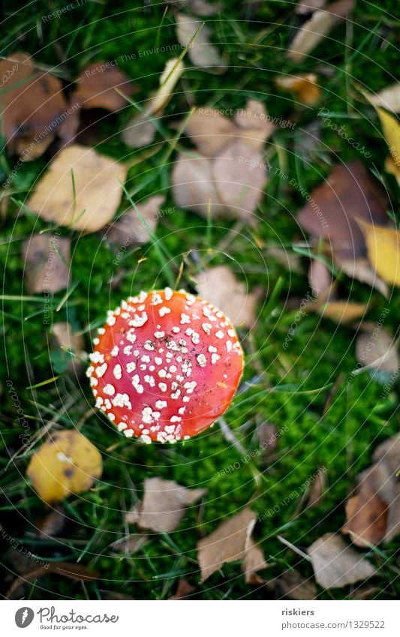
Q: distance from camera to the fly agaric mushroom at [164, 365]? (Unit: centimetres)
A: Roughly 39.6 centimetres from the viewpoint.
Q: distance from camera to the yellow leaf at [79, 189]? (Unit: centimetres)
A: Roughly 44.2 centimetres from the viewpoint.
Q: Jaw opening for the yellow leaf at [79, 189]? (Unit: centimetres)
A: Just about 4.9 centimetres.
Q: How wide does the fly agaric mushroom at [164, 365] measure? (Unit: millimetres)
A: 78 millimetres
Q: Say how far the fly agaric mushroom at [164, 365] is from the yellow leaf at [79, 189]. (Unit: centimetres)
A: Looks like 11.7 centimetres.
